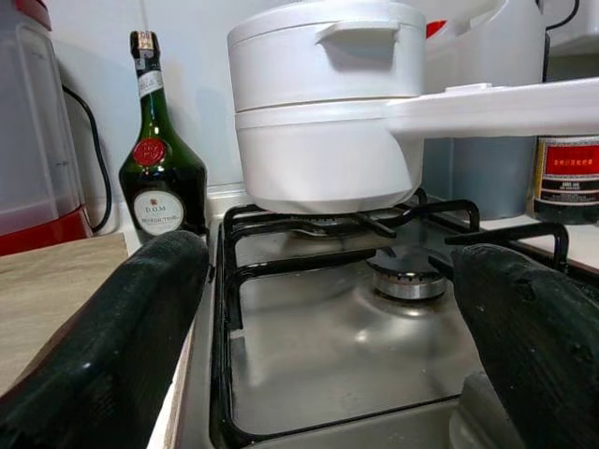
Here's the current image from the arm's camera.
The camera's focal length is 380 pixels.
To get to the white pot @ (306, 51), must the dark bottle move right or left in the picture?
right

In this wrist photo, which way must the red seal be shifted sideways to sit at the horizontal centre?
right

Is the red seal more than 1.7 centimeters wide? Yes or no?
yes

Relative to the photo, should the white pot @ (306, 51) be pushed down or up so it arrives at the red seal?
down

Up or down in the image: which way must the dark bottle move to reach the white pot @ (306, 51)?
up

